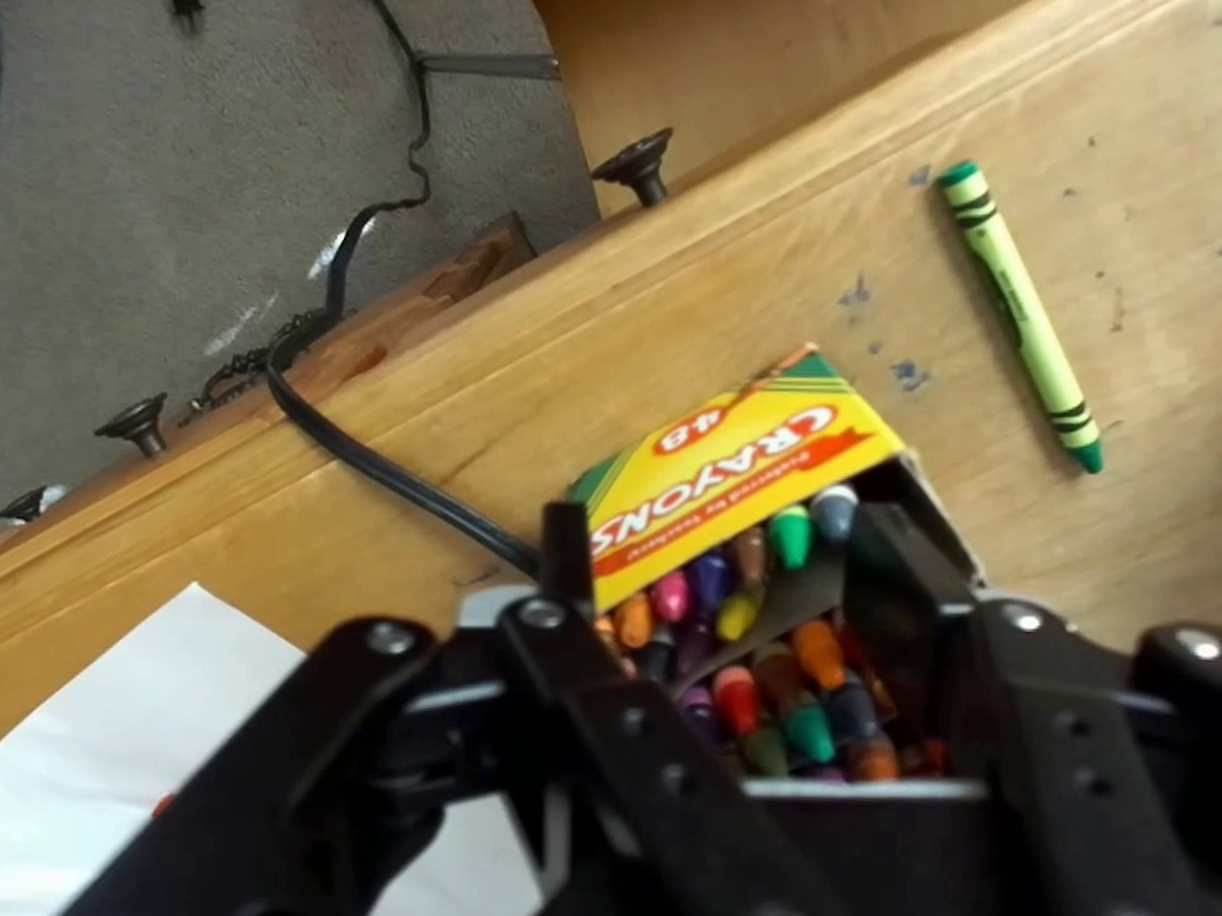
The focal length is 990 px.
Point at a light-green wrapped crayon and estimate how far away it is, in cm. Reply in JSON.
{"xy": [1023, 319], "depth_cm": 24.6}
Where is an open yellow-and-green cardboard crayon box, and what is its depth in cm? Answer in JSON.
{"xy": [724, 475], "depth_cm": 21.0}
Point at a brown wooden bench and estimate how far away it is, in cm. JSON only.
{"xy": [1191, 255], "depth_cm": 24.5}
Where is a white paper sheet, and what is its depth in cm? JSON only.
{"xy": [95, 740], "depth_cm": 29.9}
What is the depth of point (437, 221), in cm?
99.8
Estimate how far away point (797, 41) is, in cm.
56.5
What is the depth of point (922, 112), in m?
0.24
